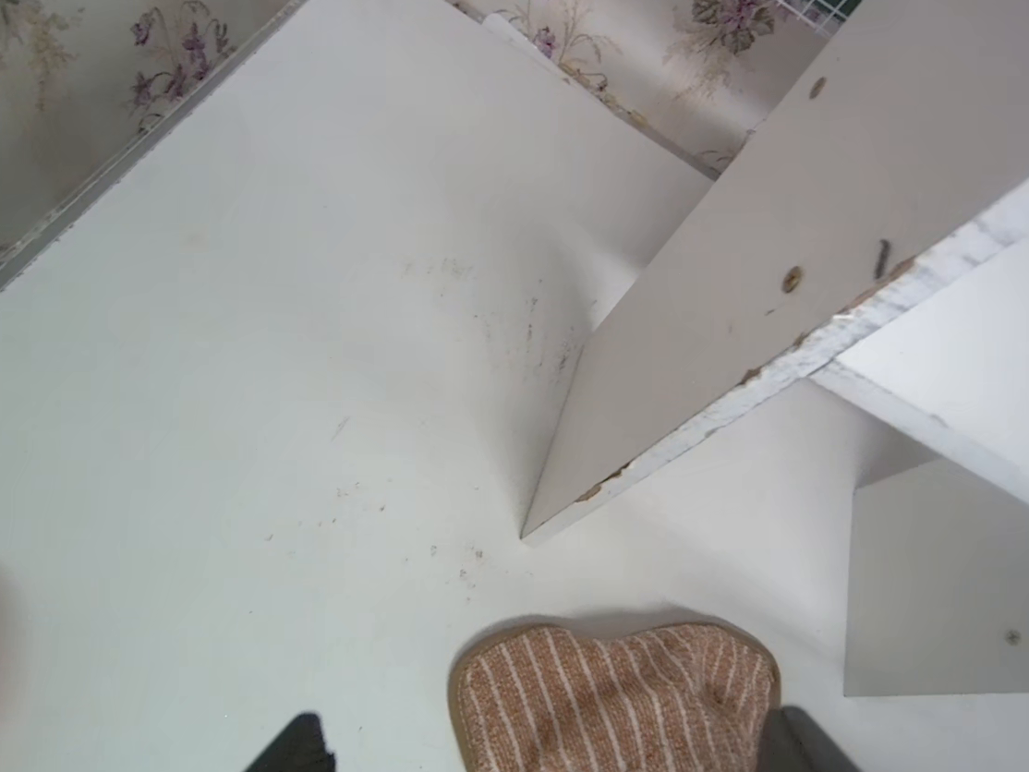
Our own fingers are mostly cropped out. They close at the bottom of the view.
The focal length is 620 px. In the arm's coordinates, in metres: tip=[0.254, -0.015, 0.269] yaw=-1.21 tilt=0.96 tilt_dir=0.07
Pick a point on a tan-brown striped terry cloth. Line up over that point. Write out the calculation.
Tan-brown striped terry cloth: at (609, 733)
Spot straight below the gripper: (355, 708)
Gap right in the image ≈ 0.129 m
Gap up in the image ≈ -0.011 m
Image right, in the arm's axes = (cos(yaw), sin(yaw)) = (cos(-1.21), sin(-1.21)) = (0.353, -0.936)
Image up, in the arm's axes = (-sin(yaw), cos(yaw)) = (0.936, 0.353)
Move = gap right × image right + gap up × image up = 0.129 × (0.353, -0.936) + (-0.011) × (0.936, 0.353) = (0.035, -0.125) m
New position = tip + move = (0.254, -0.015) + (0.035, -0.125) = (0.289, -0.140) m
Distance to move = √(0.035² + (-0.125)²) = 0.130 m
Lined up before moving (within 0.02 m)? 0.130 ≥ 0.02, so no
